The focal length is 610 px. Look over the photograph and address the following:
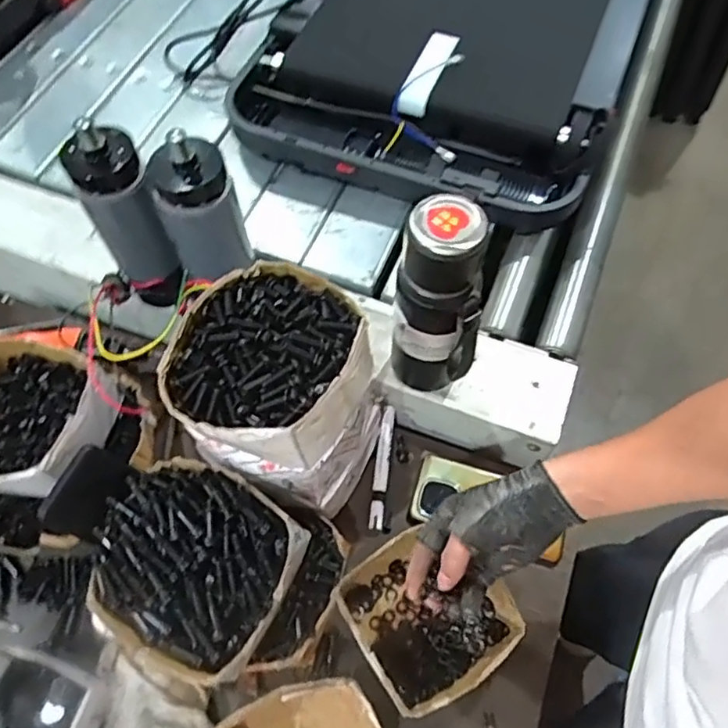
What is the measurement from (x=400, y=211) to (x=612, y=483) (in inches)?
17.52

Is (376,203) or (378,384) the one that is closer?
(378,384)

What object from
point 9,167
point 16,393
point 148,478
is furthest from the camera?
point 9,167

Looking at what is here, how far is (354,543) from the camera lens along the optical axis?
0.654 metres

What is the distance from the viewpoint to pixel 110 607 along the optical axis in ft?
1.635

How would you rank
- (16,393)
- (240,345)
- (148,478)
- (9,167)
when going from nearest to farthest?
(240,345) → (148,478) → (16,393) → (9,167)

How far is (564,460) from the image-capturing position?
1.541 feet

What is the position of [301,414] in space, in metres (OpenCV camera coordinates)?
(-0.047, 0.037, 0.455)

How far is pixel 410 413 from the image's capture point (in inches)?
28.17

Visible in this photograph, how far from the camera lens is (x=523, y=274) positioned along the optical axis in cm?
73.0

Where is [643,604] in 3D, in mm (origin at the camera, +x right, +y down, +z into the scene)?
(253, 217, 550)

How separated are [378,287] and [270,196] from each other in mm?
205

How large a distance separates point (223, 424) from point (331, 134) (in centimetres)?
51.2

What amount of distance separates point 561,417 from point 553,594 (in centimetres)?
18.1

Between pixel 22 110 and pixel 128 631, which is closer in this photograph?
pixel 128 631

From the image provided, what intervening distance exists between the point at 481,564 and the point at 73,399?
1.456ft

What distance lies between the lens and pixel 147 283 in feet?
2.213

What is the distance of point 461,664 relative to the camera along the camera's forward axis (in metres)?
0.586

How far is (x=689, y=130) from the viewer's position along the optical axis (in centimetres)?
193.4

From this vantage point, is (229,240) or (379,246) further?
(379,246)

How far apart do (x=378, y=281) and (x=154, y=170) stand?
0.298 metres

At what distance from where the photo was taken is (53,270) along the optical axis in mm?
769

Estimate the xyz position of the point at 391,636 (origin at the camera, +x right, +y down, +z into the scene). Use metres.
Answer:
(0.027, 0.272, 0.609)
